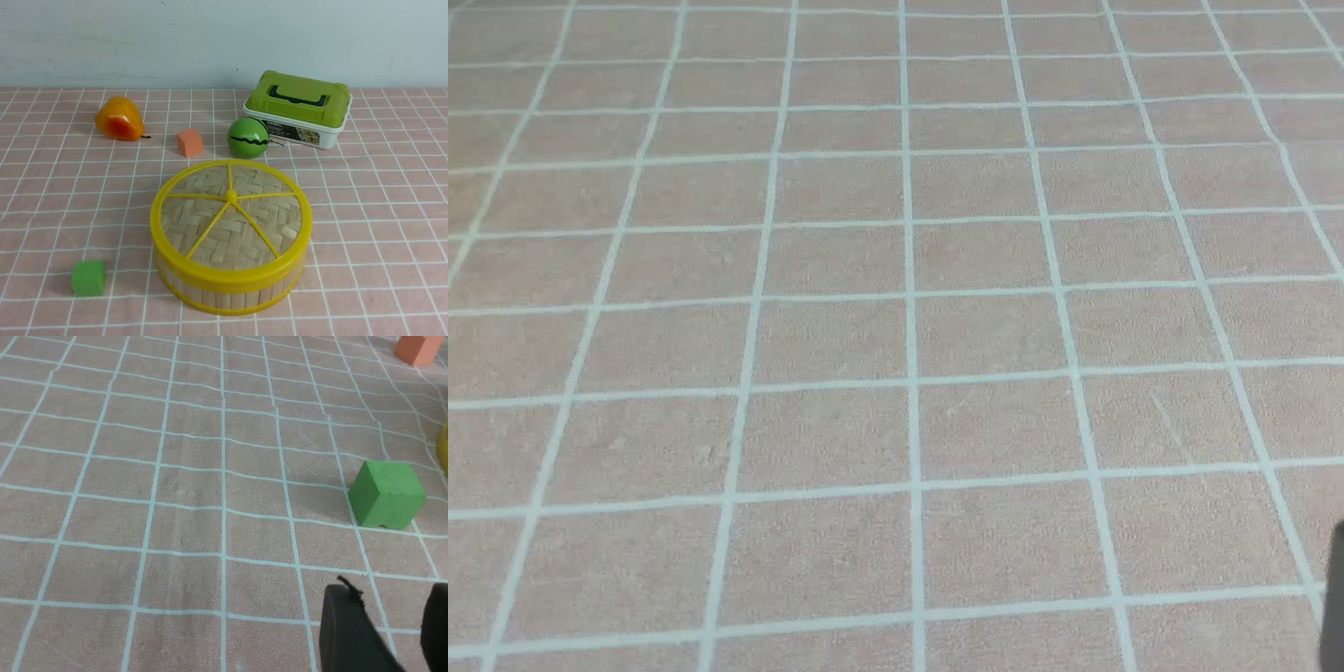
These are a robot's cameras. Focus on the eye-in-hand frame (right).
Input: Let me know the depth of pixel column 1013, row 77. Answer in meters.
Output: 0.442m
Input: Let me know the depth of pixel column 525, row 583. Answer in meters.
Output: 0.265m
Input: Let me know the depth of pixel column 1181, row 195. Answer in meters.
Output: 0.373m
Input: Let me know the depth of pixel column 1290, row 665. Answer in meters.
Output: 0.233m
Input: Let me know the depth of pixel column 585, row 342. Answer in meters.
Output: 0.328m
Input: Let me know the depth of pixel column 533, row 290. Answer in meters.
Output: 0.349m
